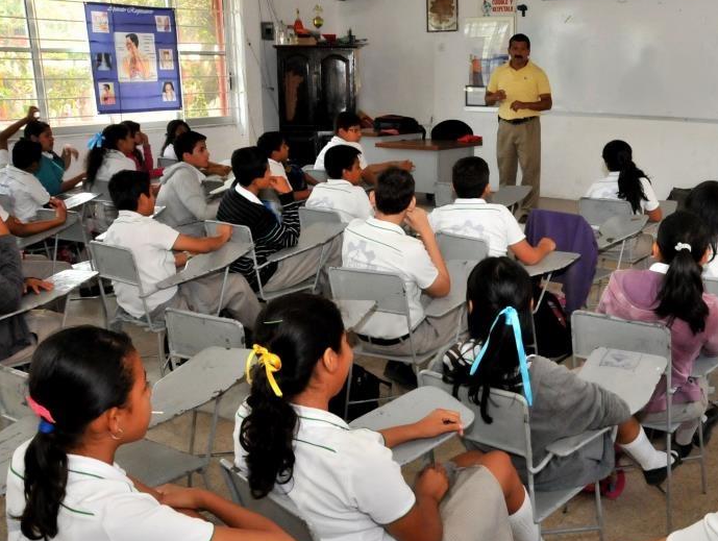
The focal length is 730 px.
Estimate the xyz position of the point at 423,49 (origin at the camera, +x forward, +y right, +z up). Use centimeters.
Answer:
(867, 77, 262)

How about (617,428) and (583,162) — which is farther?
(583,162)

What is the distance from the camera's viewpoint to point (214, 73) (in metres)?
8.70

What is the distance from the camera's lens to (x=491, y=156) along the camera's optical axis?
8.34 m

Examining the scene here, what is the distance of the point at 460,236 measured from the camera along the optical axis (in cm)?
326

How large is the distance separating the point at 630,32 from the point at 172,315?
19.5 feet

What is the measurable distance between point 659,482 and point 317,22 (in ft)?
25.2

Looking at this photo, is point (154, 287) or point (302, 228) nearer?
point (154, 287)

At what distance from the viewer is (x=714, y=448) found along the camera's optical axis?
2.77 metres

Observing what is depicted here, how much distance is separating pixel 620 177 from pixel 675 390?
213 cm

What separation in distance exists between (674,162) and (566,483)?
5.77 m

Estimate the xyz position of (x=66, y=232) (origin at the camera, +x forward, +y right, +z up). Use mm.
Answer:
(4630, -1847, 237)

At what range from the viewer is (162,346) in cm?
327

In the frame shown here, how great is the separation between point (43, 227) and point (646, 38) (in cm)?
561

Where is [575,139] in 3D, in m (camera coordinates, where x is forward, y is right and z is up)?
(7.53, 2.23, 1.35)

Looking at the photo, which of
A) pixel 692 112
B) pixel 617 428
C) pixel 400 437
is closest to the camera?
pixel 400 437

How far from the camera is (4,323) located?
2.76m

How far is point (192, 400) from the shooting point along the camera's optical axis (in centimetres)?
191

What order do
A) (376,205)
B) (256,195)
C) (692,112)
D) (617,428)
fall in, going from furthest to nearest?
(692,112) > (256,195) > (376,205) > (617,428)

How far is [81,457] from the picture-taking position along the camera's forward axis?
124 cm

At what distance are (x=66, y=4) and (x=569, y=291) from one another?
5.93 meters

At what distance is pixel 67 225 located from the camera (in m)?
3.96
